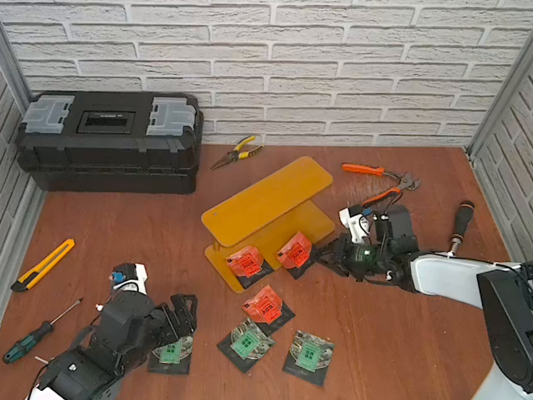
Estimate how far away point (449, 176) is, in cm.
117.0
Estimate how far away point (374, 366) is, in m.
0.870
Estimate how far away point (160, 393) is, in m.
0.835
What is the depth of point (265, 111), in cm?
119.0
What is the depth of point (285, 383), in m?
0.844
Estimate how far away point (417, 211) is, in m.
1.109
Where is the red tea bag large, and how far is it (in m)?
(246, 264), 0.988 m
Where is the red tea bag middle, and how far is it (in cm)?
(265, 309), 93.3 cm
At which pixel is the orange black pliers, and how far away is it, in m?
(407, 181), 1.148 m
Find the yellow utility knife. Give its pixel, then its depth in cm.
(33, 275), 96.9 cm
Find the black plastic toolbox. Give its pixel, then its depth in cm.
(68, 143), 100.0 cm
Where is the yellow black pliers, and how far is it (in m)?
(237, 153), 1.204 m
